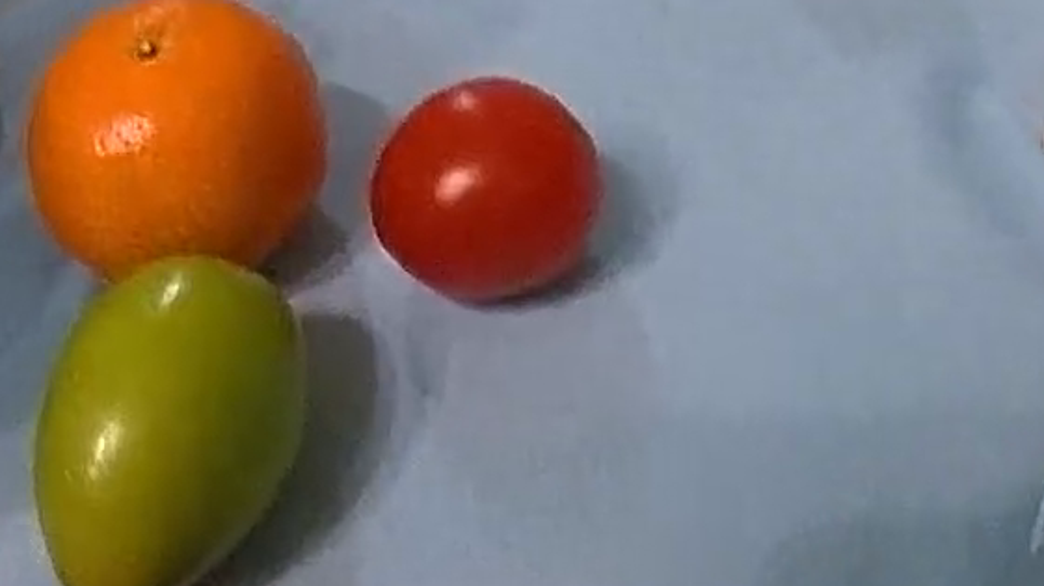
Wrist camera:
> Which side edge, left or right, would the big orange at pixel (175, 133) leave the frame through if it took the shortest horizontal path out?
left
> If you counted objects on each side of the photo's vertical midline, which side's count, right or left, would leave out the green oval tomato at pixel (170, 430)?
right
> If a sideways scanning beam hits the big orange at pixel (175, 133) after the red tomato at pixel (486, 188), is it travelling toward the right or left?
left
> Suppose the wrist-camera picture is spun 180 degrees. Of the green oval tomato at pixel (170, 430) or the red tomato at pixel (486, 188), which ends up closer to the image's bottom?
the red tomato
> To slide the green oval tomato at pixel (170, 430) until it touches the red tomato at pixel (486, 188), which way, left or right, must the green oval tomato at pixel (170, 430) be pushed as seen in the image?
right
